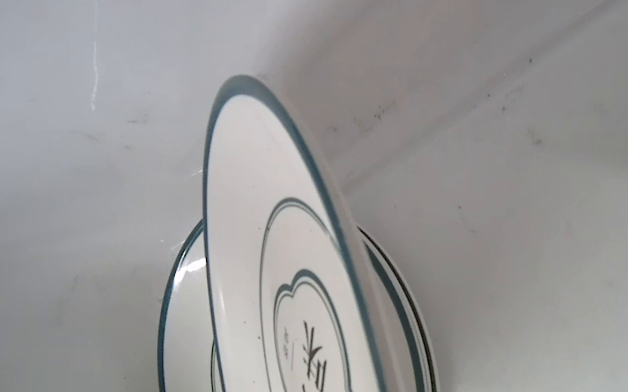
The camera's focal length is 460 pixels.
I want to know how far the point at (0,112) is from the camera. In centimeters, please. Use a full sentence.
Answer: The range from the camera to the point at (0,112) is 19.4 cm.
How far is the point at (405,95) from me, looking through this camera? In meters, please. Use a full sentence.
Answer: The point at (405,95) lies at roughly 0.215 m from the camera.
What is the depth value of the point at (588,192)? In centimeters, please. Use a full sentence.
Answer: The camera is separated from the point at (588,192) by 15.8 cm.
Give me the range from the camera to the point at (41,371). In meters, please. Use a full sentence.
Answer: The range from the camera to the point at (41,371) is 0.273 m.
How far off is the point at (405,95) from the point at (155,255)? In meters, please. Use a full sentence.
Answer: Taking depth into account, the point at (155,255) and the point at (405,95) are 0.180 m apart.
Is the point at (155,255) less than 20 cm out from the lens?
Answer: no
